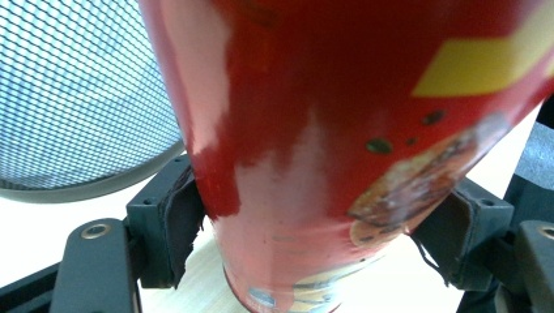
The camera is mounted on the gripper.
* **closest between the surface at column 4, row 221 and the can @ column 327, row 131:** The can @ column 327, row 131
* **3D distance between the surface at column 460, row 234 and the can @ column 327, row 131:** 2.3 inches
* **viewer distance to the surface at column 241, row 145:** 1.8 inches
